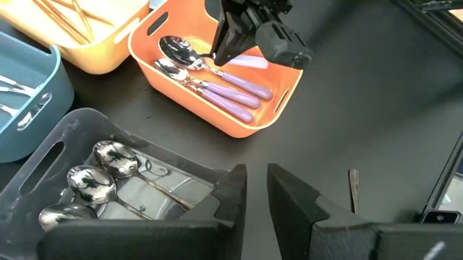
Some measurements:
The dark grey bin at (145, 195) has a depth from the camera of 29 cm.
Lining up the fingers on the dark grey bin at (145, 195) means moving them 12 cm left and 12 cm down.
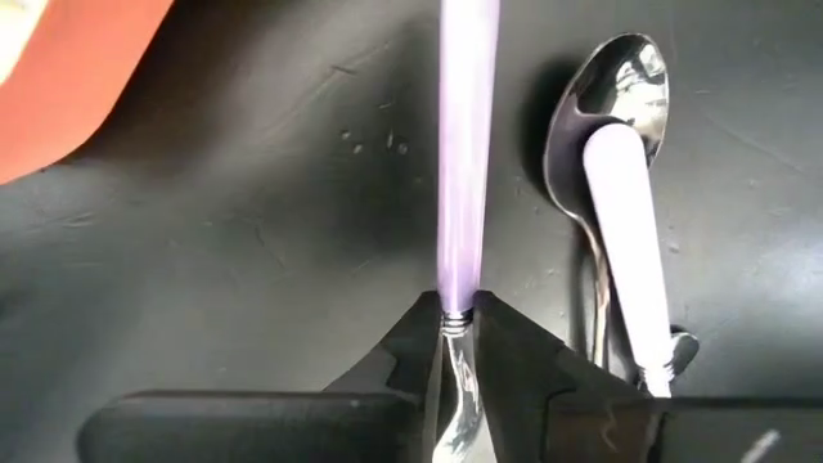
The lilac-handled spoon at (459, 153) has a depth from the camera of 9 cm.
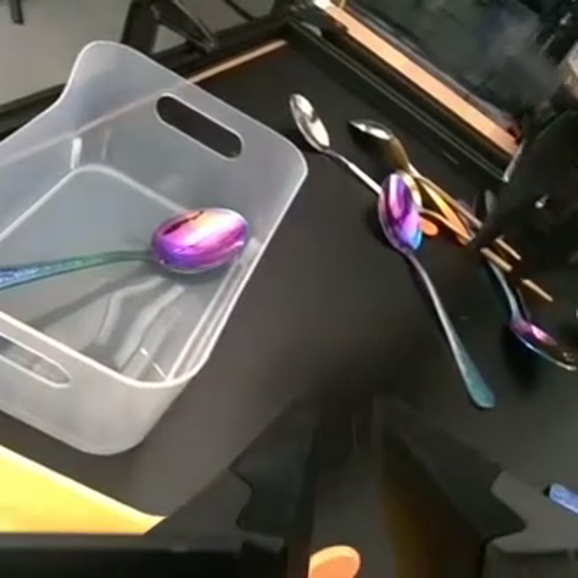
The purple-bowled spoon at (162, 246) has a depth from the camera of 32 cm.
